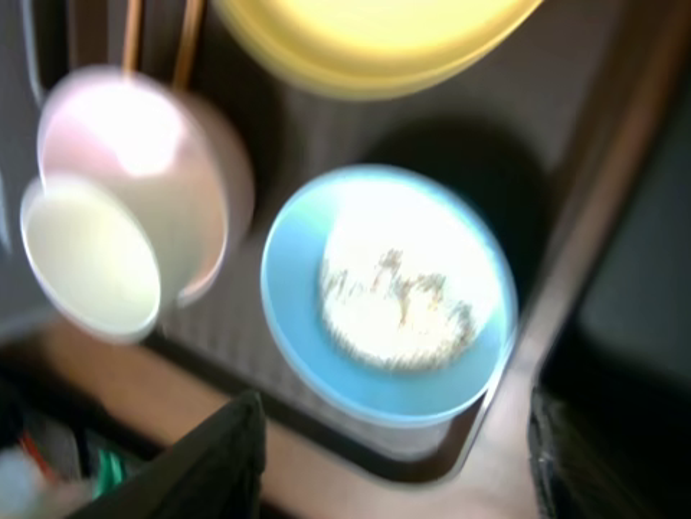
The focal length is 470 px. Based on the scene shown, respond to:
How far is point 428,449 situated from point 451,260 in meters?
0.12

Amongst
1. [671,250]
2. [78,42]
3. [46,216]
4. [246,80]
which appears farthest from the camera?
[78,42]

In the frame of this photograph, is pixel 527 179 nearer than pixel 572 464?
No

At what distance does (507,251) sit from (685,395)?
0.342 feet

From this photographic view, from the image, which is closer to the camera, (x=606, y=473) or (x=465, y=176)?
(x=606, y=473)

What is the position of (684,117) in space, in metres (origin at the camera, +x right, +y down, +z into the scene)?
(0.132, -0.055, 0.169)

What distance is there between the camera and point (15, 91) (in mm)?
284

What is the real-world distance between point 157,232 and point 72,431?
12.50 inches

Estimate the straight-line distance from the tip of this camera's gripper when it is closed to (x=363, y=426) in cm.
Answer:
21.6

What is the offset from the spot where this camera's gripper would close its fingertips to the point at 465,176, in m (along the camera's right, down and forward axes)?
(0.049, -0.074, 0.122)

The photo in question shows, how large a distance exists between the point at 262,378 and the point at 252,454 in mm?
244

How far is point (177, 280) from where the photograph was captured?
0.22m

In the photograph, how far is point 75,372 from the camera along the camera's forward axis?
17.30 inches

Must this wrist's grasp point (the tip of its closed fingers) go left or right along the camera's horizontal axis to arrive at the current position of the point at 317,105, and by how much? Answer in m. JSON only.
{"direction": "left", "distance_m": 0.022}

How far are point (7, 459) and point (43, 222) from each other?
0.35 m

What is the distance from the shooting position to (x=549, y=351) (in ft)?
0.73

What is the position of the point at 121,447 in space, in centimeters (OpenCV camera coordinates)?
(-19.2, 16.3, 42.2)

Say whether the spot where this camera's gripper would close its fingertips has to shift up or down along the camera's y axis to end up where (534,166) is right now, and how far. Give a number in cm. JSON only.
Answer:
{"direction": "up", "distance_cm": 7.6}

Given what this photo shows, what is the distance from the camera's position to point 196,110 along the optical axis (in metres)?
0.25

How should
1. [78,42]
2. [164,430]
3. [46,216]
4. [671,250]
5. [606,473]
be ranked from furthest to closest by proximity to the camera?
1. [164,430]
2. [78,42]
3. [46,216]
4. [671,250]
5. [606,473]

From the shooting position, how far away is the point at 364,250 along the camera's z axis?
0.801 ft

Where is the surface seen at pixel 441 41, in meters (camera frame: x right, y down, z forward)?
(0.042, -0.095, 0.199)

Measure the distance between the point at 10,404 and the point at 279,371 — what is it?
1.023 feet

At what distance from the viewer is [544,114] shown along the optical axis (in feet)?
0.63

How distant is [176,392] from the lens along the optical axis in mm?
379

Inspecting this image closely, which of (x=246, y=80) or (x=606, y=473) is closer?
(x=606, y=473)

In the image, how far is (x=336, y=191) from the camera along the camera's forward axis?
227mm
